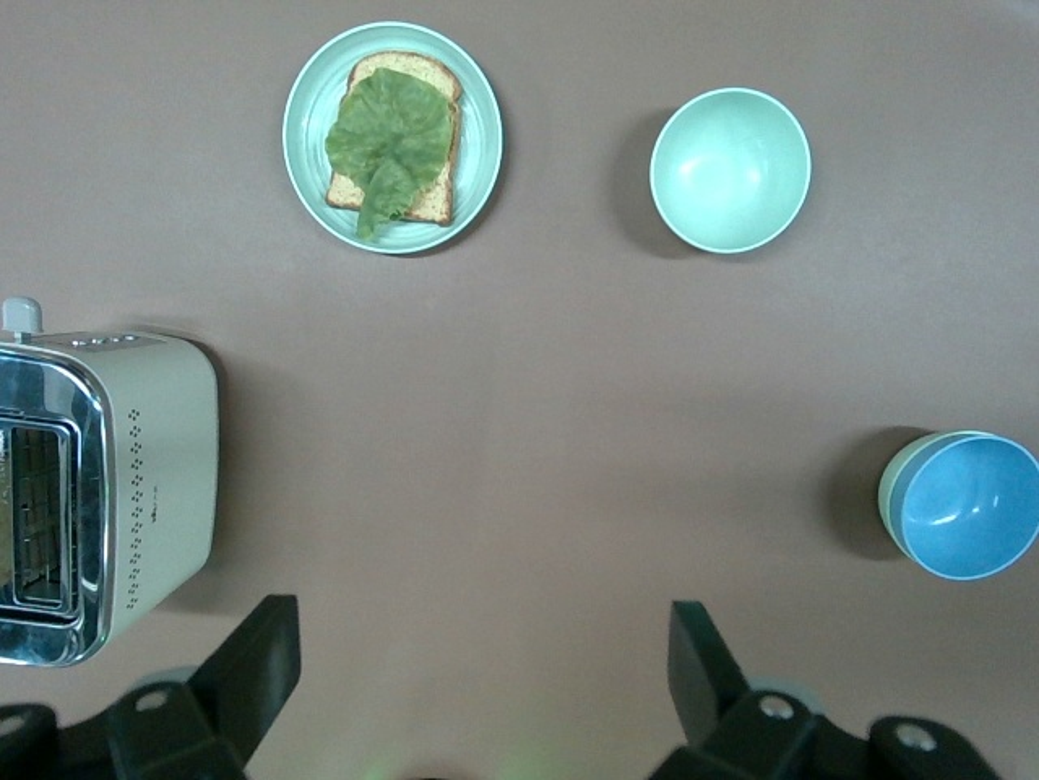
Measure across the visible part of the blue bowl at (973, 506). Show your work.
True size ~ 13.7 cm
Opposite edges: (957, 431), (957, 580)
Apparent size = 580 - 431 = 149 px
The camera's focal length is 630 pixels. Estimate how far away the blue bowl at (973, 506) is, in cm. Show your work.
Distance = focal length * true size / apparent size = 630 * 13.7 / 149 = 57.9 cm
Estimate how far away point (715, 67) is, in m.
0.564
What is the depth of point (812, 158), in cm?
57.4
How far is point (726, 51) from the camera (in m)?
0.562
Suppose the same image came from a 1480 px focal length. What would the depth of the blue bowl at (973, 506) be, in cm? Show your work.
Distance = focal length * true size / apparent size = 1480 * 13.7 / 149 = 136.1 cm
